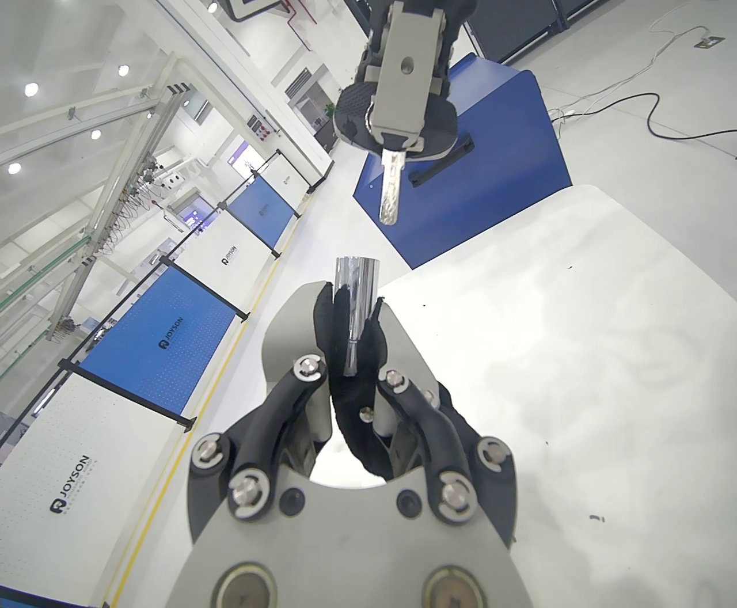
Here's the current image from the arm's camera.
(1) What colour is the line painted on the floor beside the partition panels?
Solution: The line on the floor is yellow.
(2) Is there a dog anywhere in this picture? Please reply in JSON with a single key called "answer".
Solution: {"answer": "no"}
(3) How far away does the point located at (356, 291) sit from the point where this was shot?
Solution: 0.12 meters
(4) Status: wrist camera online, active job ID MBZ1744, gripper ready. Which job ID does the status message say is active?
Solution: MBZ1744
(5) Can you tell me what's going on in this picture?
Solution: A robot gripper holds a shiny metal cylinder while another gripper holds a slim, shiny piece above a white surface, in a large bright indoor space with partition panels.
